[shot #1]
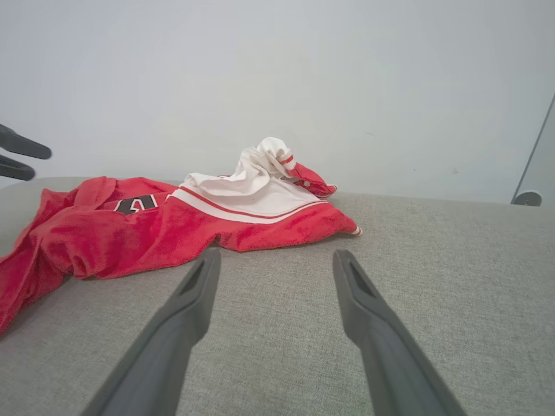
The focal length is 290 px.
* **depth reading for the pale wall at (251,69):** 52.6 centimetres
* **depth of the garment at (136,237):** 25.2 centimetres
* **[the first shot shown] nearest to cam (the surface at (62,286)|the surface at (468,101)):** The surface at (62,286)
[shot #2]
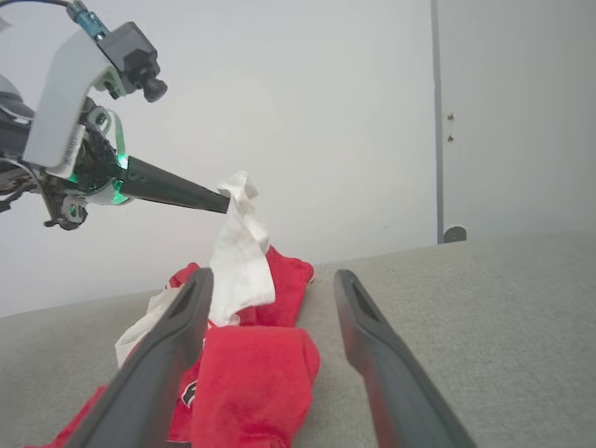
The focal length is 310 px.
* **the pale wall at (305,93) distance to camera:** 54.8 centimetres
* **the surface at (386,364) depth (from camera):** 7.2 centimetres
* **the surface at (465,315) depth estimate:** 28.2 centimetres
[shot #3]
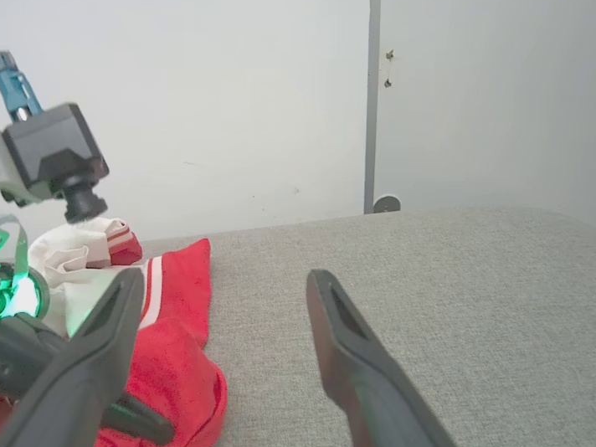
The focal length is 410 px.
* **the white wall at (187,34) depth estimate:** 53.0 centimetres
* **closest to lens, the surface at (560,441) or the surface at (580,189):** The surface at (560,441)
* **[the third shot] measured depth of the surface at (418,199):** 74.4 centimetres
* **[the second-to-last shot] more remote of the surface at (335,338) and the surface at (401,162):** The surface at (401,162)
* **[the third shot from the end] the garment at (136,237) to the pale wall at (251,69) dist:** 39.5 centimetres
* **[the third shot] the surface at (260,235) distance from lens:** 42.2 centimetres
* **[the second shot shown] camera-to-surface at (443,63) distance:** 56.3 centimetres
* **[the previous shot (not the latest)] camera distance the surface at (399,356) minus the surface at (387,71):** -46.9 centimetres
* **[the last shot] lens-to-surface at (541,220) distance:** 43.6 centimetres
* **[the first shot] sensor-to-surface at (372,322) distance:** 7.5 centimetres
